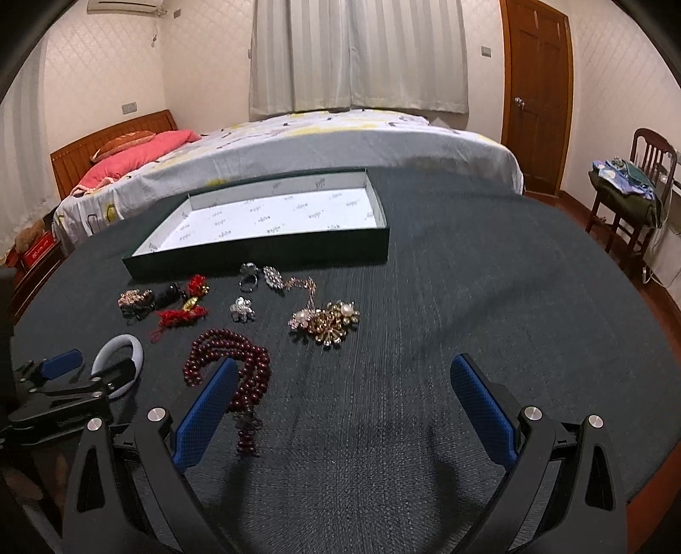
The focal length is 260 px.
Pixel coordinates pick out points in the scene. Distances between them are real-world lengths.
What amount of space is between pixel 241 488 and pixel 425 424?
0.366ft

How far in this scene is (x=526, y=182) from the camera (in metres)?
1.843

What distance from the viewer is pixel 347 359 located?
171 millimetres

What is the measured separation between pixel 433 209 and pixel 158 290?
1.204 ft

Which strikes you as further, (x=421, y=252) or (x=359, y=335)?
(x=421, y=252)

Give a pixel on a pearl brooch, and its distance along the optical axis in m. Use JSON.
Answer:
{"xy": [328, 320], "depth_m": 0.186}

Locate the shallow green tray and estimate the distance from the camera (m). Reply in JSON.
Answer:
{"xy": [264, 252], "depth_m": 0.244}

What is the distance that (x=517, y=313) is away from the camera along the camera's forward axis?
18.7 centimetres

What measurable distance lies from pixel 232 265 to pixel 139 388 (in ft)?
0.509

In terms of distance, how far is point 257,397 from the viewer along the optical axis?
147mm

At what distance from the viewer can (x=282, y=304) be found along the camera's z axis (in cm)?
21.6

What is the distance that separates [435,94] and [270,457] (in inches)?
83.07

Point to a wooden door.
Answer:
(536, 98)

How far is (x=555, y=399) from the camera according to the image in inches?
4.84

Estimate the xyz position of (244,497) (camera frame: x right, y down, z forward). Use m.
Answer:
(-0.055, 0.114, 0.099)

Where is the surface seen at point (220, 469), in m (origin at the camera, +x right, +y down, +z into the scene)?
(-0.072, 0.106, 0.110)

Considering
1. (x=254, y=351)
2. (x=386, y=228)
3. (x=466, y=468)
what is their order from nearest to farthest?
1. (x=466, y=468)
2. (x=254, y=351)
3. (x=386, y=228)

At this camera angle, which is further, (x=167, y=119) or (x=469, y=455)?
(x=167, y=119)

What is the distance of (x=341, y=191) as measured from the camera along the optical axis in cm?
39.9

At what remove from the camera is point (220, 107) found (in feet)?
5.278

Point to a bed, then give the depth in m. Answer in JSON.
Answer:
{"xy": [298, 145], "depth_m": 0.578}
